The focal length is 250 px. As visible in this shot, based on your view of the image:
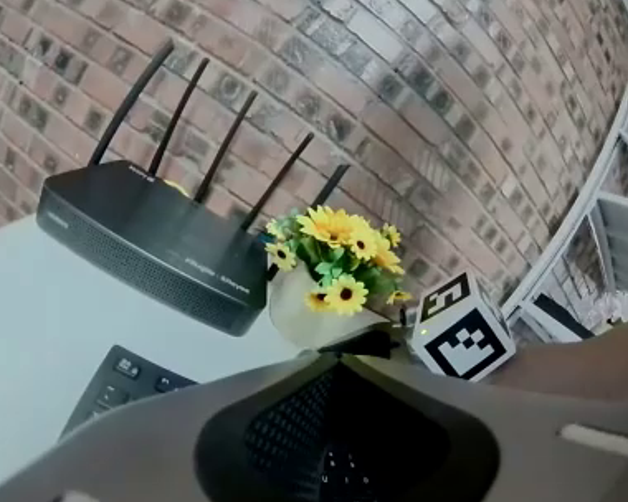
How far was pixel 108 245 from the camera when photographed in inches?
7.25

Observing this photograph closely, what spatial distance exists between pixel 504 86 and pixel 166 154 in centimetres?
71.8

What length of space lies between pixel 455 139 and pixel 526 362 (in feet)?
1.473

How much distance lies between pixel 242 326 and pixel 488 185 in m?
0.581

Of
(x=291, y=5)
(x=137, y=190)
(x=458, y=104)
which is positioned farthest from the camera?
(x=458, y=104)

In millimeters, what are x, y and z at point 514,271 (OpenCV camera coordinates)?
(589, 71, 605)

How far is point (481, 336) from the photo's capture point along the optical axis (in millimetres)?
160

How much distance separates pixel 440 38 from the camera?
0.352 m

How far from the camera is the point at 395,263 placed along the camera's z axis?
31.5cm

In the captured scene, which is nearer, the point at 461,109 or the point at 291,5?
the point at 291,5

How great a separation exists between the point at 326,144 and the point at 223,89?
7.89 inches

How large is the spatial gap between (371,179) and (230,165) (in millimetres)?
258

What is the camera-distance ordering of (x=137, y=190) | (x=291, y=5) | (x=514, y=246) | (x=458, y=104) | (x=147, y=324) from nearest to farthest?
(x=147, y=324)
(x=137, y=190)
(x=291, y=5)
(x=458, y=104)
(x=514, y=246)

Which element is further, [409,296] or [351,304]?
[409,296]

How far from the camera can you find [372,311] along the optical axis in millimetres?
572

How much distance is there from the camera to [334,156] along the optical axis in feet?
1.398

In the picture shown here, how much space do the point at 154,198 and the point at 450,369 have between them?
0.349 meters

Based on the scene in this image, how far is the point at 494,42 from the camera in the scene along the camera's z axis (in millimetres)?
355

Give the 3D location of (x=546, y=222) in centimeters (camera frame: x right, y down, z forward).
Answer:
(68.1, -7.4, 55.6)

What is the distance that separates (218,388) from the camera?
73 millimetres

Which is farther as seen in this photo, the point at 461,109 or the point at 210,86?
the point at 461,109

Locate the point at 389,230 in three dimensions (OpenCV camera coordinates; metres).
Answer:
(0.104, -0.028, 0.332)

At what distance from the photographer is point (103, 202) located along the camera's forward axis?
0.657 feet
